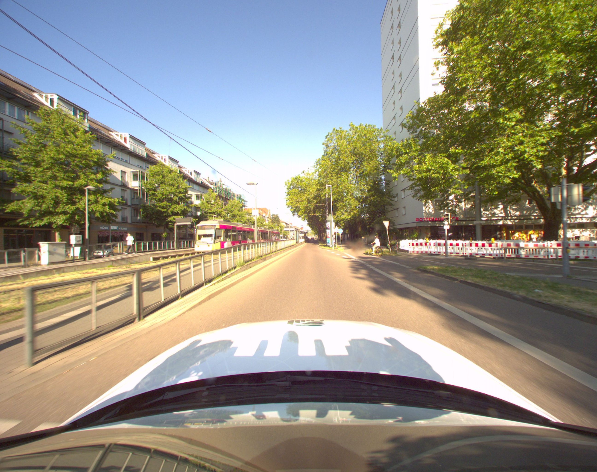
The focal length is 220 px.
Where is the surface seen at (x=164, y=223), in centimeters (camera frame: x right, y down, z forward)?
(-2110, -164, 3415)

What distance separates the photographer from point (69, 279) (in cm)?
966

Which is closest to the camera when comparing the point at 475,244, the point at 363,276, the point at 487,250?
the point at 363,276

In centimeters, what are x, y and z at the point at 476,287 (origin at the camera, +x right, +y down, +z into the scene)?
(519, 156, 665)

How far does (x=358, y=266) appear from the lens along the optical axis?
40.6 feet

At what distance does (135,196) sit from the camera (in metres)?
36.4

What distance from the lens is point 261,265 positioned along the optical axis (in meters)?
12.6

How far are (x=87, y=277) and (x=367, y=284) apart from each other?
12.0m

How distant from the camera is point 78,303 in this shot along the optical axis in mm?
5781

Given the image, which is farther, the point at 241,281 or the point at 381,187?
the point at 381,187

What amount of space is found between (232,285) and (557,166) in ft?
106

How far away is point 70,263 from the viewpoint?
12947mm

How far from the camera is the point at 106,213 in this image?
21.1 meters

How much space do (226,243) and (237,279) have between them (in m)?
15.4

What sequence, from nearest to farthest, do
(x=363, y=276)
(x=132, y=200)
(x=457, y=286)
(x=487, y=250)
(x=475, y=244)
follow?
1. (x=457, y=286)
2. (x=363, y=276)
3. (x=475, y=244)
4. (x=487, y=250)
5. (x=132, y=200)

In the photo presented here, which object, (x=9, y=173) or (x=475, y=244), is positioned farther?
(x=9, y=173)

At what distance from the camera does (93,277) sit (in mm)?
10074

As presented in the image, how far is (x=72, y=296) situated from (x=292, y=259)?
12152mm

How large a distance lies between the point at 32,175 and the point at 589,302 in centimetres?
3315

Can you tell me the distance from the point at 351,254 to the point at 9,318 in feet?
66.8

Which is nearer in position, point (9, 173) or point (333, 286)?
point (333, 286)

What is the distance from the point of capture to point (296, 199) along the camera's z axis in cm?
5363

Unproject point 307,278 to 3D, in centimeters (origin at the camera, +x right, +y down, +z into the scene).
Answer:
(21, 173, 906)
